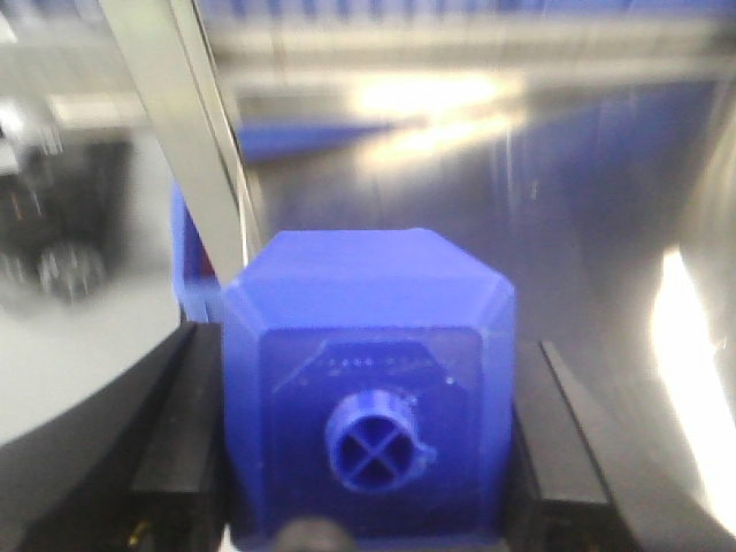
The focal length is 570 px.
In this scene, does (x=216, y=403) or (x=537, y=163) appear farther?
(x=537, y=163)

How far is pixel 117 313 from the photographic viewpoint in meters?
1.287

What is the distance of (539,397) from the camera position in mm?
94

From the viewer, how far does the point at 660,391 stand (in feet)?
1.223

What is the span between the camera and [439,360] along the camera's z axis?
8.0cm

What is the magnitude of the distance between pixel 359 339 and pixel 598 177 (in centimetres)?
48.0

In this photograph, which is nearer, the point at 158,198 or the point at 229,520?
the point at 229,520

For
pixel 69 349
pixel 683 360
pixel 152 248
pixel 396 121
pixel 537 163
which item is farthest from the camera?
pixel 152 248

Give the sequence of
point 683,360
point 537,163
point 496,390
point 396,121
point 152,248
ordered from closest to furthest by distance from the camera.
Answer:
point 496,390
point 683,360
point 537,163
point 396,121
point 152,248

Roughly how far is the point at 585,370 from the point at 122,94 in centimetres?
44.6

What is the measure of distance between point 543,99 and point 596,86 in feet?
0.194

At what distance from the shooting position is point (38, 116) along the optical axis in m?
0.530

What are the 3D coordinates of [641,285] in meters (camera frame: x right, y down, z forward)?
(0.213, 0.027, 0.426)

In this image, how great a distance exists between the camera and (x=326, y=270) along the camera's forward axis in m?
0.094

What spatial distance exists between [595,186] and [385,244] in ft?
1.392

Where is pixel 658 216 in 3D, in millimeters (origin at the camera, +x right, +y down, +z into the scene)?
(248, -27, 468)

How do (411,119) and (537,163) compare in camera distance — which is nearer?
(537,163)

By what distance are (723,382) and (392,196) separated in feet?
0.914

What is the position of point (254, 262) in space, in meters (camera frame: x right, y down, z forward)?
(-0.018, 0.002, 0.102)

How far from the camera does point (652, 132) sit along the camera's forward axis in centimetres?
53.8

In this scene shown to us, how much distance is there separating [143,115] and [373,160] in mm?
220

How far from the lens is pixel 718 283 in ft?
1.390

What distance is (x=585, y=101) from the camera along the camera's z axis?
1.878ft
